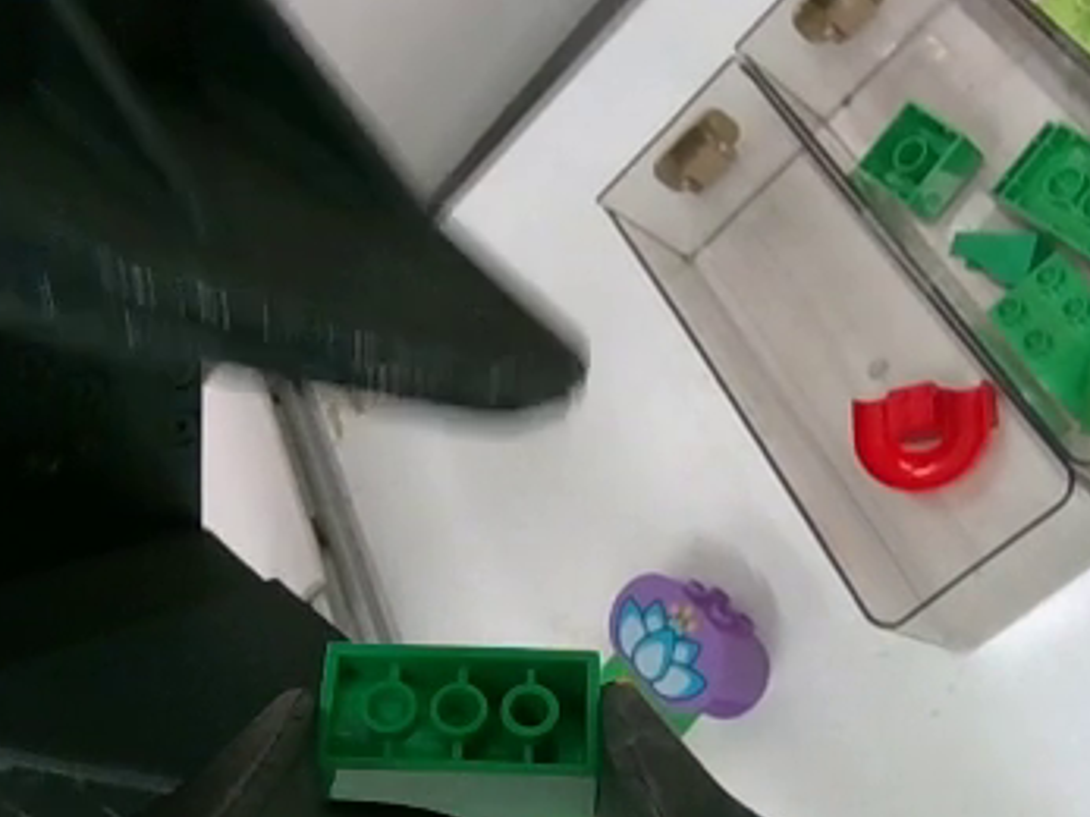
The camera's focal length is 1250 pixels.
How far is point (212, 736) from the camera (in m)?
0.16
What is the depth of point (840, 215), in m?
0.51
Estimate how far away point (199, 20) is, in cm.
15.1
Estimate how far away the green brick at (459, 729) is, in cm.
14.2
